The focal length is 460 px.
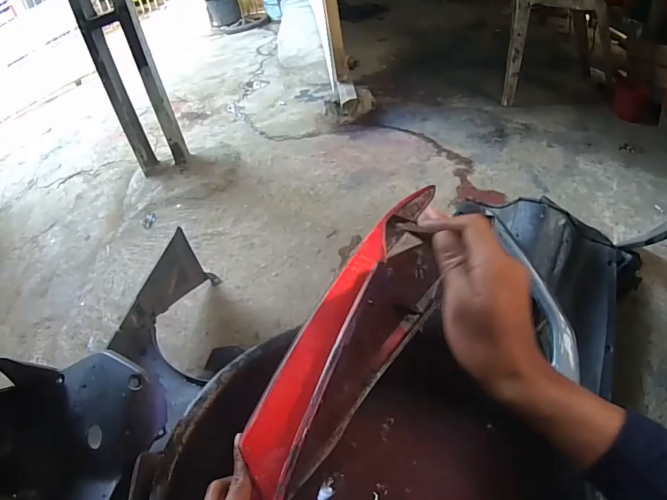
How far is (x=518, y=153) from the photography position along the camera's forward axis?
49.28 inches

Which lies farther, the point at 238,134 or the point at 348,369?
the point at 238,134

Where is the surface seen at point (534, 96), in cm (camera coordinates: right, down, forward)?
(75.2, -62.1, 155.9)

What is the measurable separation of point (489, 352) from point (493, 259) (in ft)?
0.21

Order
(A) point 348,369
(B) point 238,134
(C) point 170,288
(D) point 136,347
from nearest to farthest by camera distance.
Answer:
(A) point 348,369
(D) point 136,347
(C) point 170,288
(B) point 238,134

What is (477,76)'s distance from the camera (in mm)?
1623

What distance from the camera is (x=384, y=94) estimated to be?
1.59 meters

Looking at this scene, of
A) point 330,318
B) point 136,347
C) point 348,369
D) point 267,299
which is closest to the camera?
point 330,318

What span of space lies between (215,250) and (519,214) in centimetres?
69.1

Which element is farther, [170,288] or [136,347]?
[170,288]

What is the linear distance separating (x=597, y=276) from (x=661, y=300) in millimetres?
218

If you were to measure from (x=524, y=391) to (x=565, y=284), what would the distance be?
56.8 centimetres

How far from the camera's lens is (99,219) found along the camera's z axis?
1.34 m

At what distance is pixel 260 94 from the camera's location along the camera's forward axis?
1862 mm

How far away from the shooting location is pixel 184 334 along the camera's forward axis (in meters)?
0.90

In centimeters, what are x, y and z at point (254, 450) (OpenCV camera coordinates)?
(-6.3, 15.5, 32.8)

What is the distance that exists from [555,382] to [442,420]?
0.30 metres

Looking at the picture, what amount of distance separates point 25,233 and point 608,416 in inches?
69.43

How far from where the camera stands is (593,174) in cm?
115.1

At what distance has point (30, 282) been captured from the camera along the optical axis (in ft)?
3.91

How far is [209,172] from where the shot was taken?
1.34m

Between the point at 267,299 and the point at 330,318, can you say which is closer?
the point at 330,318

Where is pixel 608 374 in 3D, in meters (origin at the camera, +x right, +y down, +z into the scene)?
(0.462, 0.189, 0.638)
